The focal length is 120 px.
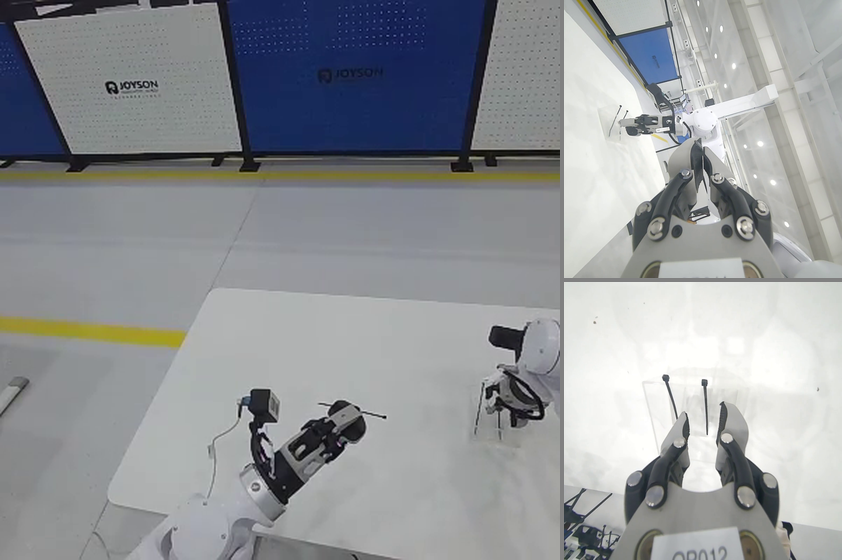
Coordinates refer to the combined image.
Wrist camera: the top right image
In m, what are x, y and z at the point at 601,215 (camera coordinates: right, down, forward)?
(-0.203, 0.153, 0.226)

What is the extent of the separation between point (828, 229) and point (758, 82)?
3.83 m

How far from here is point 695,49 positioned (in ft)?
14.76

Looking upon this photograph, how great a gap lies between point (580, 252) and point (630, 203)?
143 millimetres

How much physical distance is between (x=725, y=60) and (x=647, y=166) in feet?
14.74

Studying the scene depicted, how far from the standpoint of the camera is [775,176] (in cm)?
351.1

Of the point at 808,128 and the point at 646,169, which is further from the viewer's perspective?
the point at 808,128

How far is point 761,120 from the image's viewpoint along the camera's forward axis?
3433mm

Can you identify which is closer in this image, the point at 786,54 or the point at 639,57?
the point at 639,57

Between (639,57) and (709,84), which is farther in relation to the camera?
(709,84)

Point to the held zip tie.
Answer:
(705,184)

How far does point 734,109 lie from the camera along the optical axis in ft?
9.45

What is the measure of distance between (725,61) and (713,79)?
0.76 meters

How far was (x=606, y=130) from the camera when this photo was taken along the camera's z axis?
0.32 metres

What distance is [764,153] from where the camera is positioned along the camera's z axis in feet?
11.98

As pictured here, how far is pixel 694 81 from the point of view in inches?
169.10

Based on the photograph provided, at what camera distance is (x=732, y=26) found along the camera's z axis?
354.2cm

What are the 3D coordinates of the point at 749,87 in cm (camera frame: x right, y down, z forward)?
(133.7, -149.7, 345.1)
